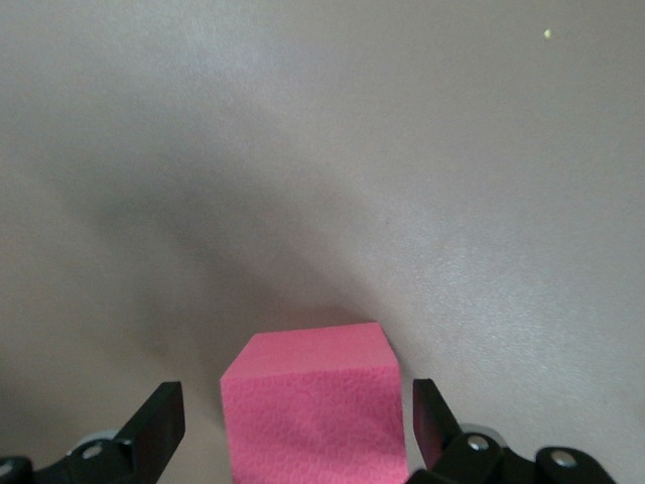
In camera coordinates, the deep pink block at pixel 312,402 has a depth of 12.5 cm.
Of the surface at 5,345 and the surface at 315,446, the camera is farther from the surface at 5,345.
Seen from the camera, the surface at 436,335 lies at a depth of 18.2 cm.
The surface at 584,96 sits 17.6 cm from the camera.
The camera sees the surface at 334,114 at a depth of 18.1 cm.
